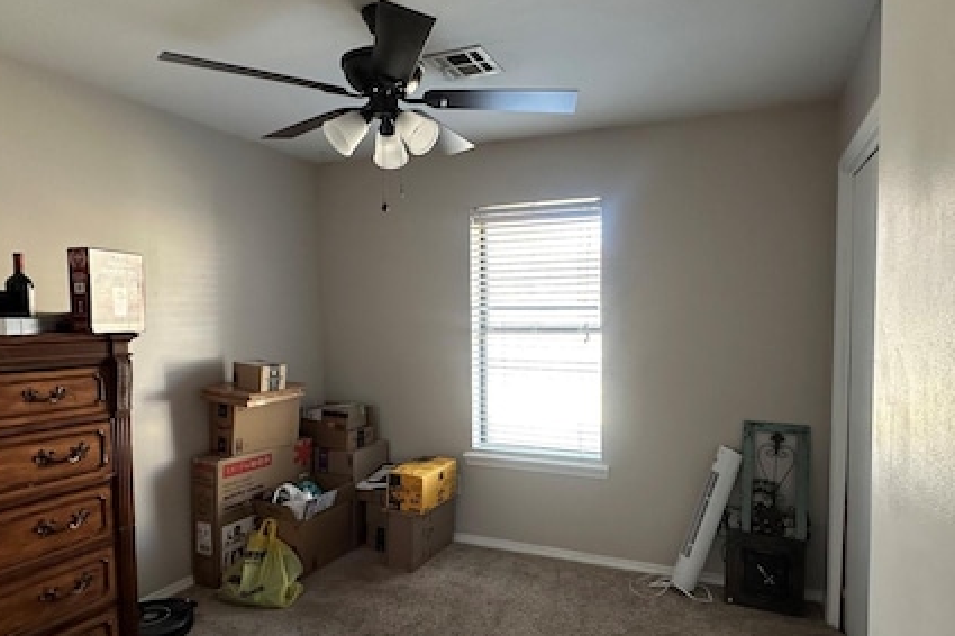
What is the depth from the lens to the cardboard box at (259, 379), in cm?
313.3
